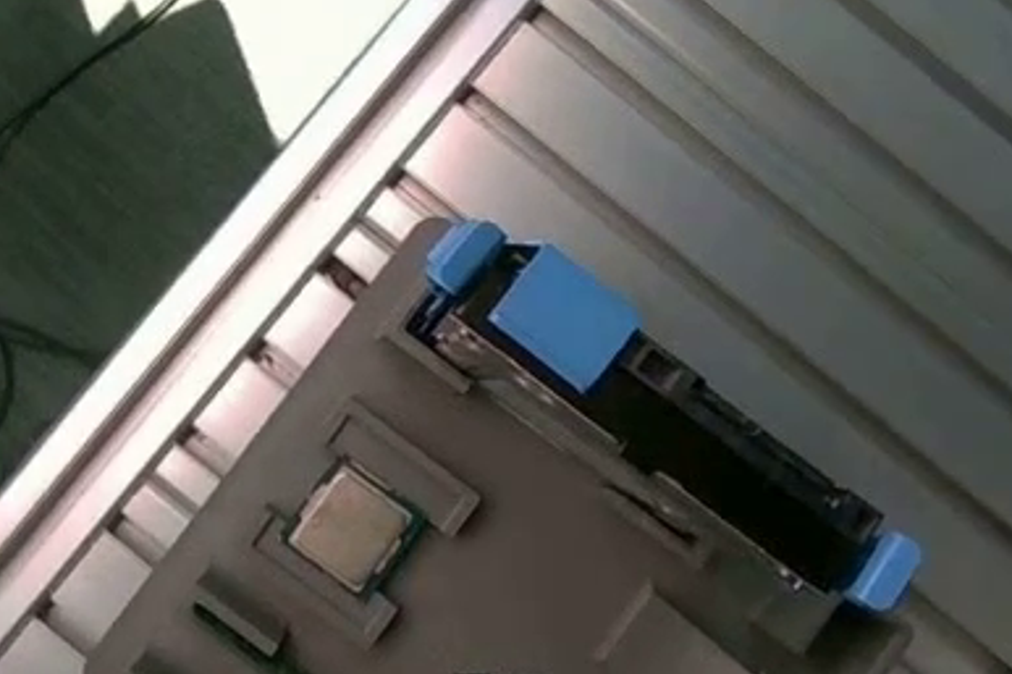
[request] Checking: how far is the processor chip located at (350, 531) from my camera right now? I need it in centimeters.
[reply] 35.3 centimeters
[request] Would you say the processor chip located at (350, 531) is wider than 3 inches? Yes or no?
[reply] No
